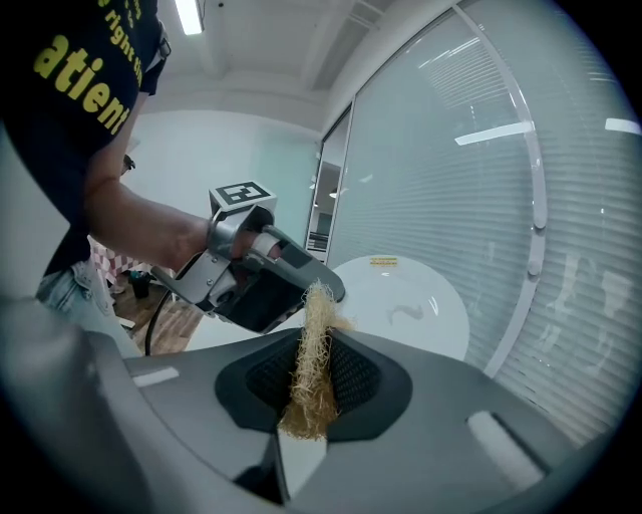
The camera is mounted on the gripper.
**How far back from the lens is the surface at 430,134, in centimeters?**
40.3 centimeters.

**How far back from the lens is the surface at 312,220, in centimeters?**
207.0 centimeters.

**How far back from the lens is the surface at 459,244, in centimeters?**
33.4 centimeters.

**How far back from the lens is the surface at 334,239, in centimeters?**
111.8 centimeters.

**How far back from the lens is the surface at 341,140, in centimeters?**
161.9 centimeters.

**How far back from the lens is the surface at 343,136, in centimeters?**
152.5 centimeters.

